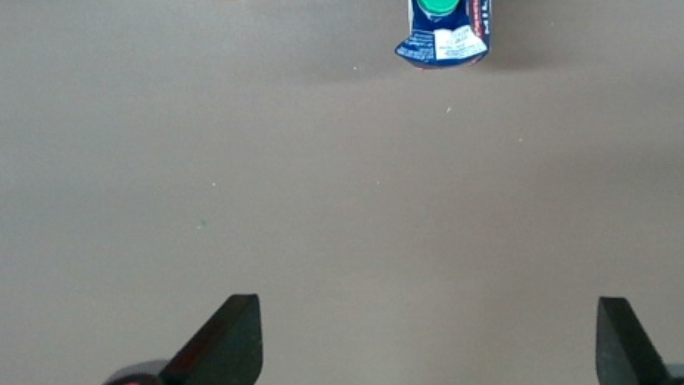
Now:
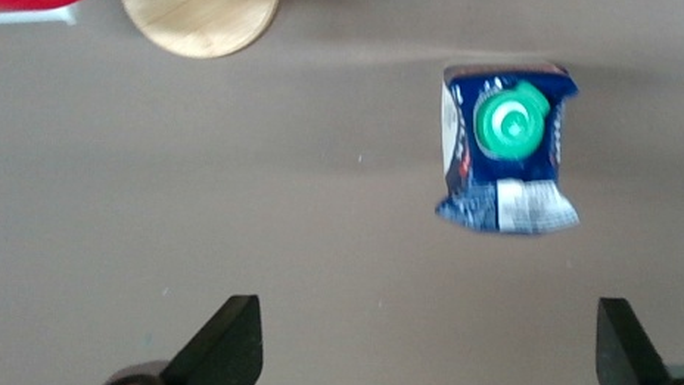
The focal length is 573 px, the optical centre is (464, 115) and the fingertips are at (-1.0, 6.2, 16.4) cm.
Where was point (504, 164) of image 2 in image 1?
[437, 17]
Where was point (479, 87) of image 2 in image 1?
out of view
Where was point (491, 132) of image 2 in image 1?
out of view
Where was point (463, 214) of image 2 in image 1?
[412, 50]
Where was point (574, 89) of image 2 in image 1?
out of view
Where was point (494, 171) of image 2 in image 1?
[431, 22]
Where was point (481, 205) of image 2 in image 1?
[423, 44]
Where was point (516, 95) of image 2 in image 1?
out of view
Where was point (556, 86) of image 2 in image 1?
out of view
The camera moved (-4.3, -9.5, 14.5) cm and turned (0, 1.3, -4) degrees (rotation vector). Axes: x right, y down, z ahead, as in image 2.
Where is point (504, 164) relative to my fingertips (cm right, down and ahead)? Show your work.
In image 1: (437, 17)
Lens distortion: small
Without the rotation = (437, 17) rotated by (0, -1.3, 4) degrees = (431, 15)
Shift in y = 15 − 164 = -149 px
Pixels from centre = 15 − 115 = -100 px
Depth = (focal length × move down − pixels from centre × move ahead) ÷ shift = (573 × (-9.5) − (-100) × 14.5) ÷ (-149) = (-5443.5 − (-1450)) ÷ (-149) = -3993.5 ÷ (-149) = 26.8 cm
Right of the camera = (x − centre x) × depth ÷ focal length = (504 − 464) × 26.8 ÷ 573 = 1.9 cm
Down from the camera = (y − centre y) × depth ÷ focal length = (164 − 115) × 26.8 ÷ 573 = 2.3 cm
From the fingertips = (right, down, depth) − fingertips = (1.9, 2.3, 26.8) − (-1.0, 6.2, 16.4) = (2.9, -3.9, 10.4) cm
Between the fingers? no
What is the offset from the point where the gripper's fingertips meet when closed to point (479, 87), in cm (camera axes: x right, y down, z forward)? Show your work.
In image 1: out of view, so can't triangulate
Depth by eye ≈ 26.8 cm
Right of the camera = (x − centre x) × depth ÷ focal length = (479 − 464) × 26.8 ÷ 573 = 0.7 cm
Down from the camera = (y − centre y) × depth ÷ focal length = (87 − 115) × 26.8 ÷ 573 = -1.3 cm
From the fingertips = (right, down, depth) − fingertips = (0.7, -1.3, 26.8) − (-1.0, 6.2, 16.4) = (1.7, -7.5, 10.4) cm
Between the fingers? no
